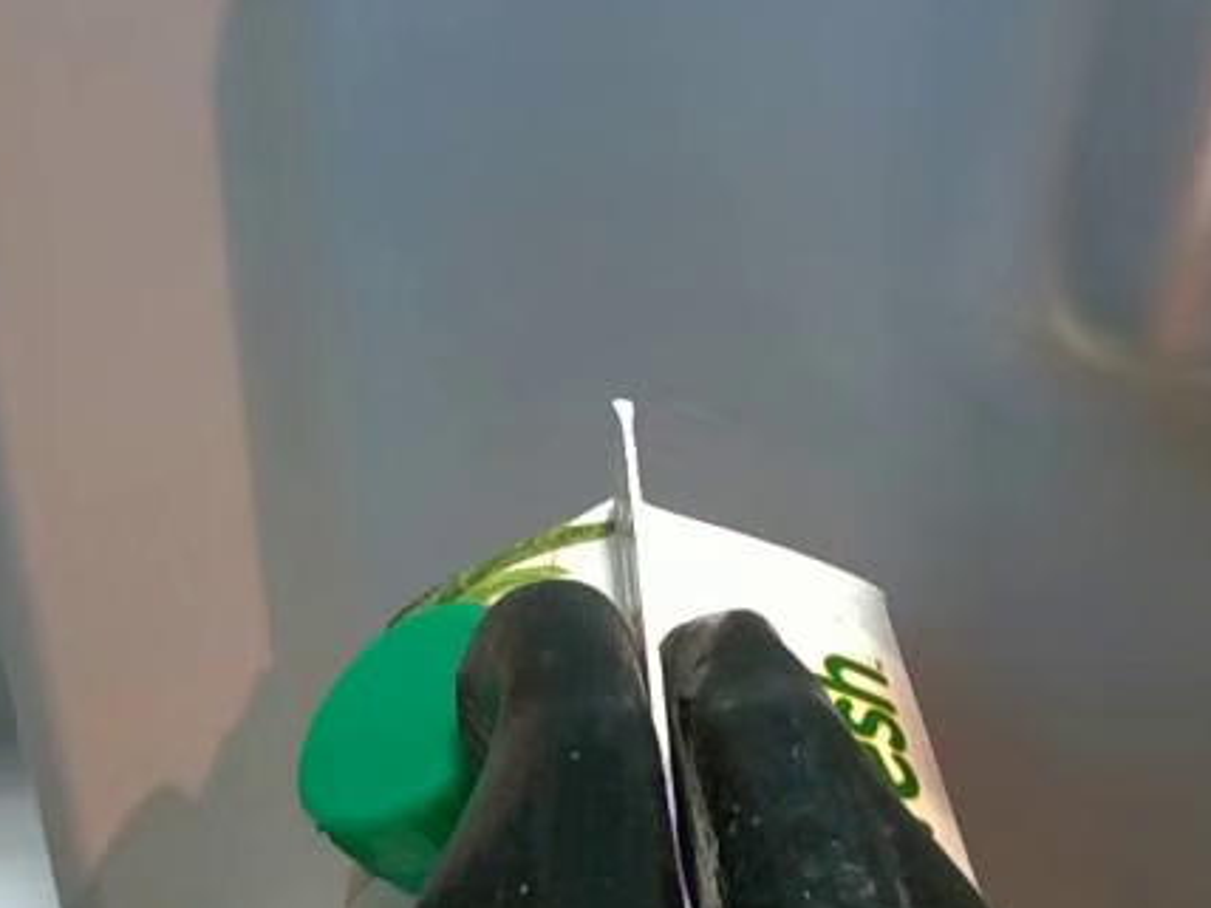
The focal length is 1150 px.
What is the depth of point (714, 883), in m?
0.067
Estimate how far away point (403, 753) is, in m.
0.105
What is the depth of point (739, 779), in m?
0.070
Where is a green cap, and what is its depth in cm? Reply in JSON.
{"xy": [400, 751], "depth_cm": 10.5}
